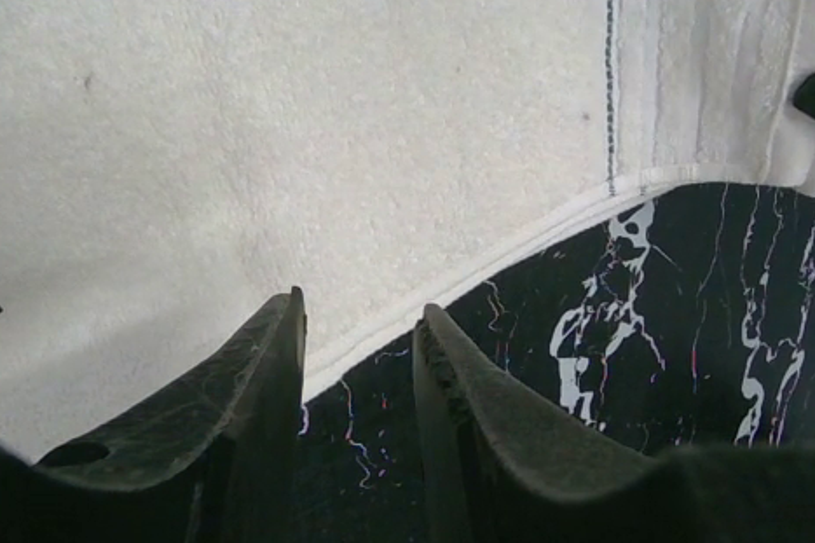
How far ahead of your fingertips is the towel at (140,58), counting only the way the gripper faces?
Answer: 48 millimetres from the fingertips.
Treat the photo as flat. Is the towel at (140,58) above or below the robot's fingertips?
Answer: In the photo, the towel at (140,58) is above the robot's fingertips.
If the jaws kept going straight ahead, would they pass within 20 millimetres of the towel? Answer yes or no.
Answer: No
